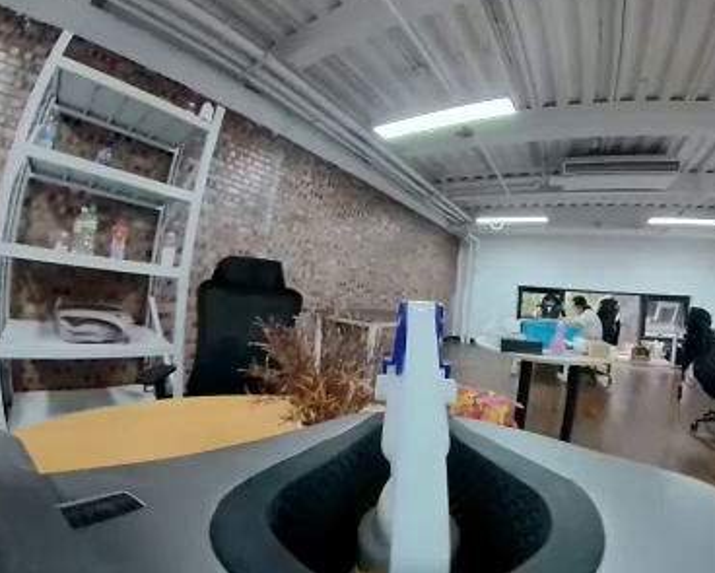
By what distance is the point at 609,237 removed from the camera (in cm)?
383.2

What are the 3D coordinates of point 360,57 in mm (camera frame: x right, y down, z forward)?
(-56, -2074, 2252)

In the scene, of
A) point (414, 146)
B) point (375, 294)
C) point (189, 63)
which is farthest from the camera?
point (375, 294)

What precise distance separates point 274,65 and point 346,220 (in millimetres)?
2090

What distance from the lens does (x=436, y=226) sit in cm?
532.0

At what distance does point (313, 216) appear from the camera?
346.9 cm

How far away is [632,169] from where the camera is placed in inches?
94.18

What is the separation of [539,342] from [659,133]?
2543 millimetres

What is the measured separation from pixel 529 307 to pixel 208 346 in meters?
5.056

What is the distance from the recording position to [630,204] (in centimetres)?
344.5

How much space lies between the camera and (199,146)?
235.5 centimetres

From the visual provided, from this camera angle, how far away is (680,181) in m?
2.461

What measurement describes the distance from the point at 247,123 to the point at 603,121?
359.9cm

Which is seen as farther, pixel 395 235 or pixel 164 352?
pixel 395 235

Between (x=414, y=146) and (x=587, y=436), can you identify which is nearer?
(x=587, y=436)

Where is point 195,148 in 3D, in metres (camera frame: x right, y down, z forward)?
(-1.457, -1.160, 2.335)

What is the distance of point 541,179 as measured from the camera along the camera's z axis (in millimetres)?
3697
